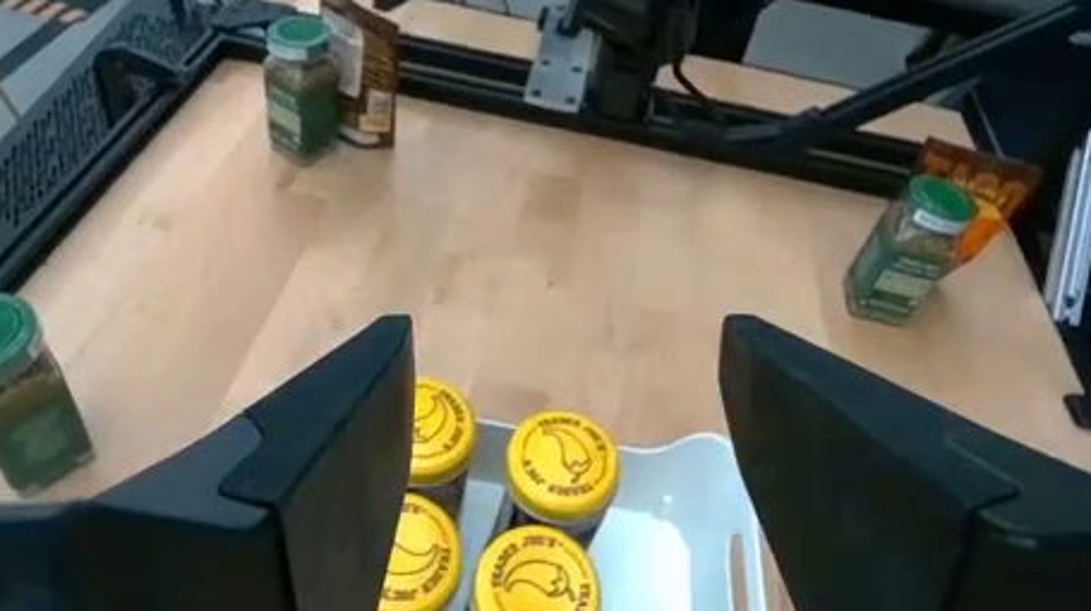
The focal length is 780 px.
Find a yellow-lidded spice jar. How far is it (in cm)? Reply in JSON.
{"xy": [425, 566], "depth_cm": 28.9}
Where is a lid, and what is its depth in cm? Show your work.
Location: (538, 581)
Edge pixels: (473, 587), (598, 587)
Size in pixels = 598 - 473 = 125 px
Physical size ≈ 4.7 cm
Distance from the camera = focal length * physical size / size in pixels = 780 * 4.7 / 125 = 29.3 cm
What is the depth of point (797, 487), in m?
0.084
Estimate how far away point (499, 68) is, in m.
0.728
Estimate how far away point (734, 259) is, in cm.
59.9
